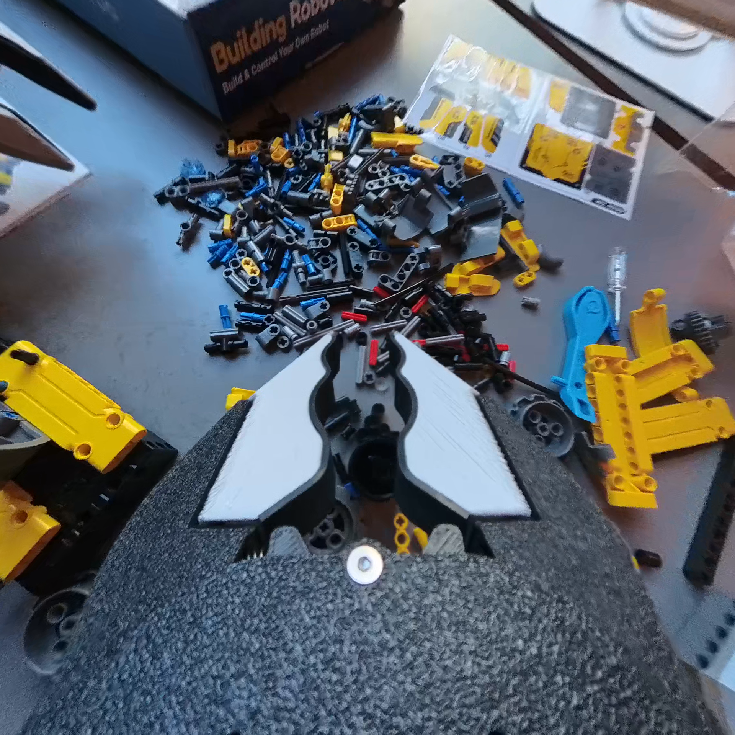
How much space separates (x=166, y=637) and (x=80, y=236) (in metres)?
0.252

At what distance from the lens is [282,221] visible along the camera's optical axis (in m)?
0.207

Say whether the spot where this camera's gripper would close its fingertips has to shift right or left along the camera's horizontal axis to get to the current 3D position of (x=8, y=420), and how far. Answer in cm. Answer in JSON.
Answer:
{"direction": "left", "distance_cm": 14.9}

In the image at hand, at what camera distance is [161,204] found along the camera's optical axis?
209 mm

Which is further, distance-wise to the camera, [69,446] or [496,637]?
[69,446]

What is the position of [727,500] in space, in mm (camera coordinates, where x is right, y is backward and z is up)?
(199, -170, -73)

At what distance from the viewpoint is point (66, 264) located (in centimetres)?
19.2

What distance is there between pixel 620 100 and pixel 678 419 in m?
0.283

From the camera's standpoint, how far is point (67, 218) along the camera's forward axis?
7.92 inches

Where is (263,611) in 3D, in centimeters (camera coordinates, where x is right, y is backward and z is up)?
(-1.6, -4.6, -3.6)

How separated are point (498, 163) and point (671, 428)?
0.712 feet

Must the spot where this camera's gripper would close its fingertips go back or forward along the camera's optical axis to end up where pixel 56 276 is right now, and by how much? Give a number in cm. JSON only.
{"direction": "forward", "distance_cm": 3.7}

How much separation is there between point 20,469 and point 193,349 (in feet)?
0.285

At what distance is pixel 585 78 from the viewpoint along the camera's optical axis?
0.909 feet

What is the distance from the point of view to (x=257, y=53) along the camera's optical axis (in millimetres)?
209

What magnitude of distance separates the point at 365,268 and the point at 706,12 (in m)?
0.285

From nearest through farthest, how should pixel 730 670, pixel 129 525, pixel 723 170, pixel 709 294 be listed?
pixel 129 525, pixel 730 670, pixel 709 294, pixel 723 170

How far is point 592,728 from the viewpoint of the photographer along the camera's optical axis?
0.037 metres

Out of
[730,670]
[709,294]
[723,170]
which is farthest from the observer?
[723,170]

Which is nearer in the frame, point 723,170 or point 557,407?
point 557,407

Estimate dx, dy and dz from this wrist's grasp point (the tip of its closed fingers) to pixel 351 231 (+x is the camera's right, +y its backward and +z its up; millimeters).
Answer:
(-10, -55, 78)

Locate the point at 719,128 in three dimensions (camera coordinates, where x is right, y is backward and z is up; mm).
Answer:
(308, -269, 209)

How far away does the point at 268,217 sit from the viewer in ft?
0.676

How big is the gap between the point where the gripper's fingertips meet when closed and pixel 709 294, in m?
0.255

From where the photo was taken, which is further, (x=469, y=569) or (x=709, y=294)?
(x=709, y=294)

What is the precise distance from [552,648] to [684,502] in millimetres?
209

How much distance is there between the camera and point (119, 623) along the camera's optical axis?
0.048 m
